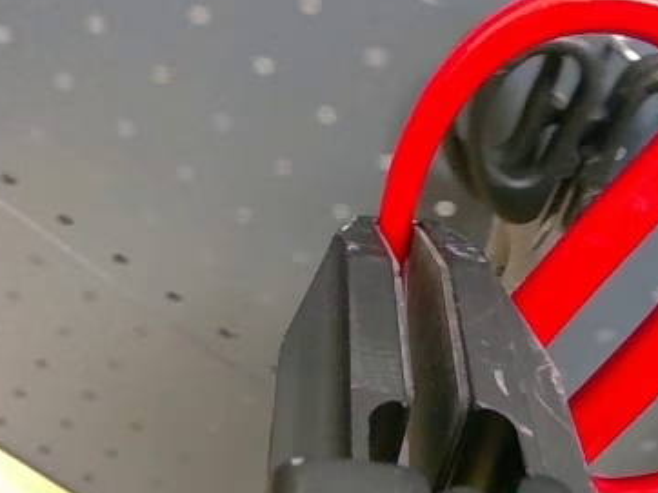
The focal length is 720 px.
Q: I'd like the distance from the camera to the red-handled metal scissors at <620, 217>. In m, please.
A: It's about 0.108 m away.
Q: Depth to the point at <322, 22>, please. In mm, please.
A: 203 mm.
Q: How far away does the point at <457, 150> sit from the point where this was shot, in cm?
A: Maybe 19.7 cm.
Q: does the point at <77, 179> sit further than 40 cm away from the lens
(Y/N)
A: N
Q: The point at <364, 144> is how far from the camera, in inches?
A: 8.7 in or so.
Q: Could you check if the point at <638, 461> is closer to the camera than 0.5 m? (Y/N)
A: Y
